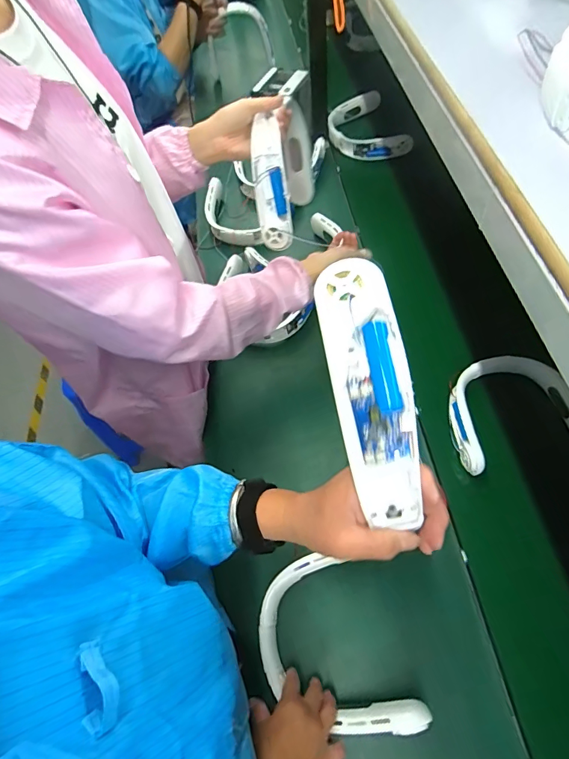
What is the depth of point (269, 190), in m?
0.63
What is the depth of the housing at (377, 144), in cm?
115.4
